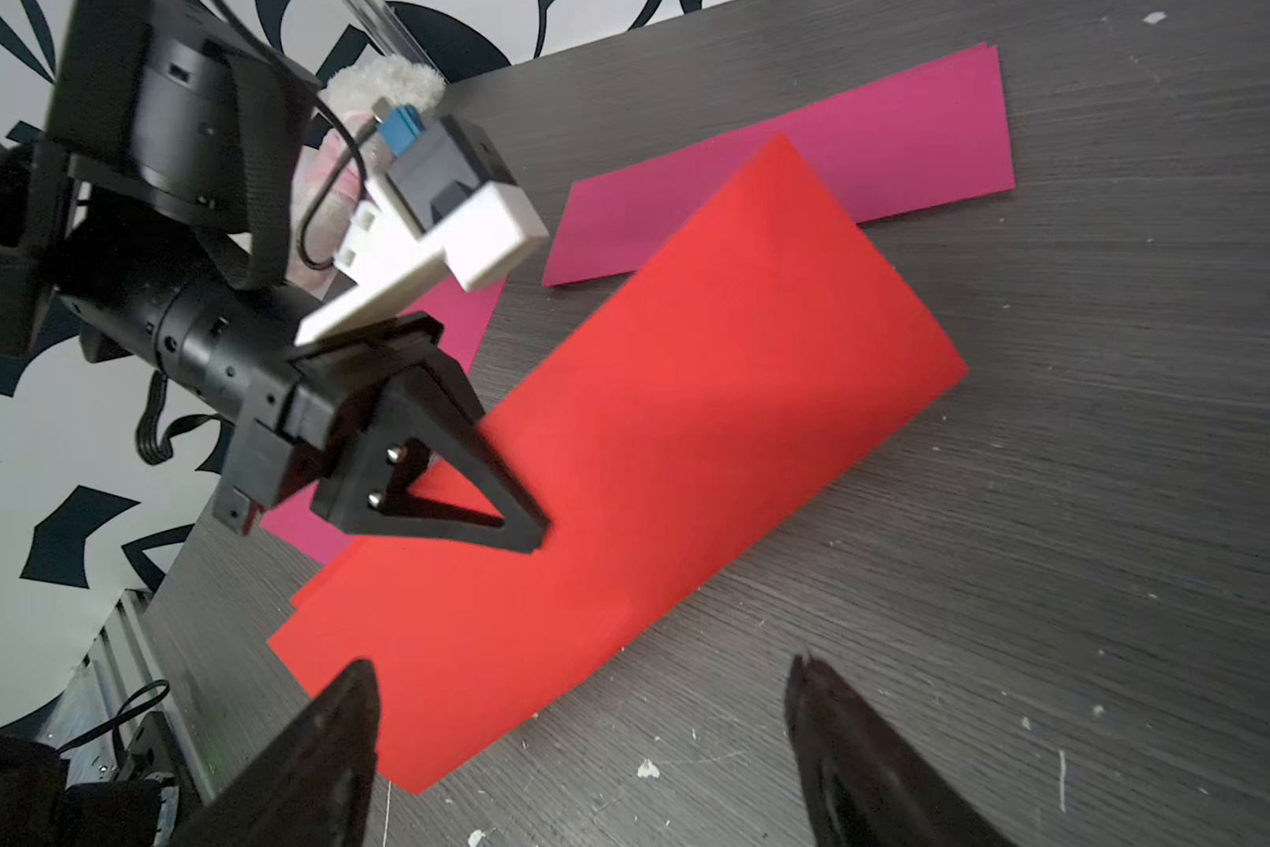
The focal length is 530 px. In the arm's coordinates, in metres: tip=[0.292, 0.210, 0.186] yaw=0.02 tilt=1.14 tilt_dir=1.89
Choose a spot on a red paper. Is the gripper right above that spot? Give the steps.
Red paper: at (764, 352)
Where the gripper would land: (830, 730)
Gap right in the picture ≈ 0.026 m, ignoring height (the point only appears left of the landing spot because of the viewpoint)
Gap up in the picture ≈ 0.099 m
Picture right, in the arm's axes = (cos(yaw), sin(yaw)) = (cos(0.02), sin(0.02)) = (1.000, 0.020)
Picture up, in the arm's axes = (-sin(yaw), cos(yaw)) = (-0.020, 1.000)
Move = gap right × picture right + gap up × picture up = 0.026 × (1.000, 0.020) + 0.099 × (-0.020, 1.000) = (0.024, 0.100) m
Goal = tip + move = (0.292, 0.210) + (0.024, 0.100) = (0.316, 0.310) m
Distance to move = √(0.024² + 0.100²) = 0.103 m
Lined up (within 0.02 m)? 0.103 ≥ 0.02, so no
